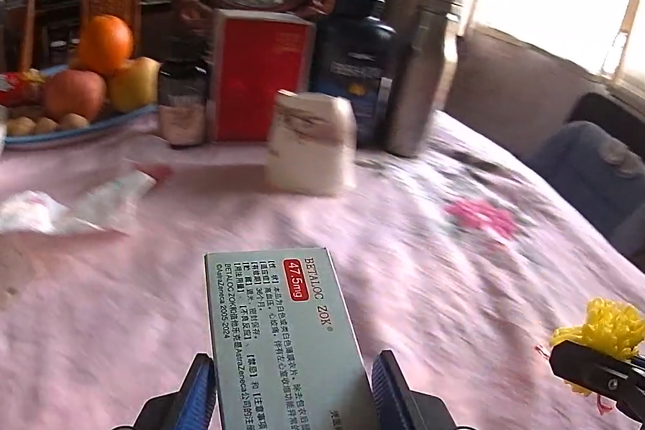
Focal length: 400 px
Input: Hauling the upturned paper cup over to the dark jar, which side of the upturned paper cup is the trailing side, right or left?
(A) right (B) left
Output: A
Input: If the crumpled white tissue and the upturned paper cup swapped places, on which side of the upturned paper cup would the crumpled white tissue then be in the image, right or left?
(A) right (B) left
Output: A
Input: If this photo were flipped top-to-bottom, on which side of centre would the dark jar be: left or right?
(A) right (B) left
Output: B
